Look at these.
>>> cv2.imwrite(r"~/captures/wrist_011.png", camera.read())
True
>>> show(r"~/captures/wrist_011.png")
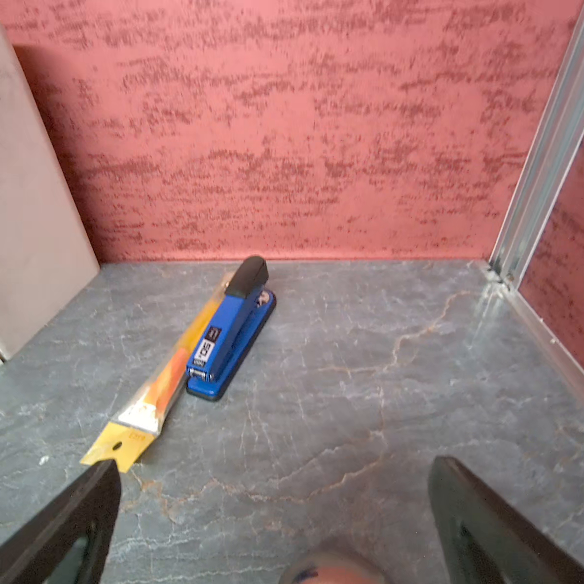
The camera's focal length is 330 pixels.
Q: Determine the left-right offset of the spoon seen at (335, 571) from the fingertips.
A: About 3.6 cm to the right, I think.
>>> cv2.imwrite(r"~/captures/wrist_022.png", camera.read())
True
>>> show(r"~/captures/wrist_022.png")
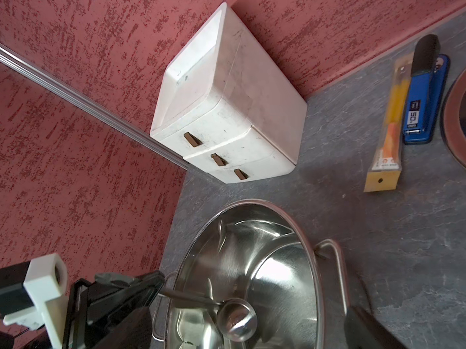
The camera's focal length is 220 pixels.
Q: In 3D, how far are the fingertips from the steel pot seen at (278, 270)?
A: 35.5 cm.
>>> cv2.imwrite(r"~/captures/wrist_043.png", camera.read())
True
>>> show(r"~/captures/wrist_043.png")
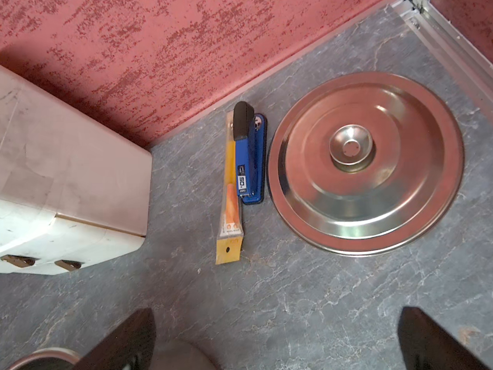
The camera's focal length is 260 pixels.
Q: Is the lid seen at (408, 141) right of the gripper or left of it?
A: Confirmed: right.
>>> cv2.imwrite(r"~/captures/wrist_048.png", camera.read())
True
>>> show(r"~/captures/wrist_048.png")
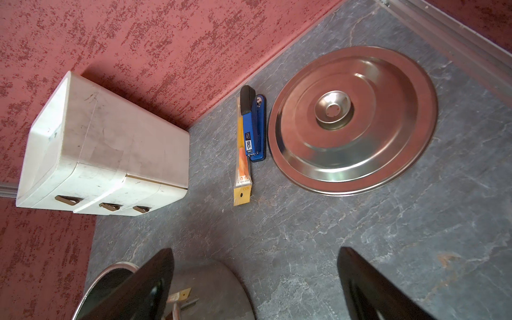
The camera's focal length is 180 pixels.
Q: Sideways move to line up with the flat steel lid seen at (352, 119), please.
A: 15.7 cm to the right, approximately.
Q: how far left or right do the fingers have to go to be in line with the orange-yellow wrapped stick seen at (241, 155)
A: Close to 2.7 cm to the left.
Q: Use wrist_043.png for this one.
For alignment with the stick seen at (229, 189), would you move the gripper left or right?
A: Easy: left.
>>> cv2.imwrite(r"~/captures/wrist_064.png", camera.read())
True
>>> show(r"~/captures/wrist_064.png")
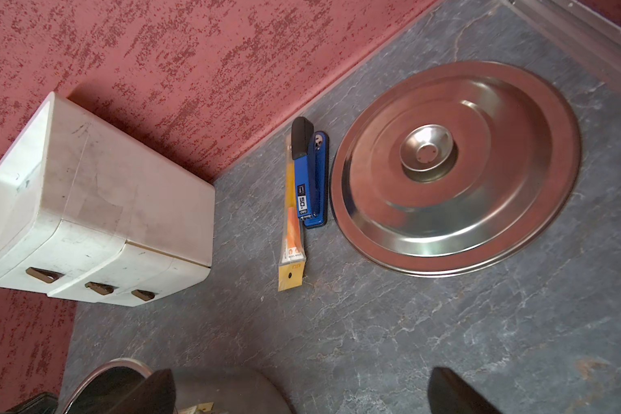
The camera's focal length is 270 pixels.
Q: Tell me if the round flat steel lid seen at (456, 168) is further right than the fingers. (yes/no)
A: yes
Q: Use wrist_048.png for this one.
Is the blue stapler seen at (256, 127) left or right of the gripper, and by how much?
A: Estimate: 0.4 cm to the right.
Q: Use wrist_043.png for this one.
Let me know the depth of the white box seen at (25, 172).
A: About 33.5 cm.
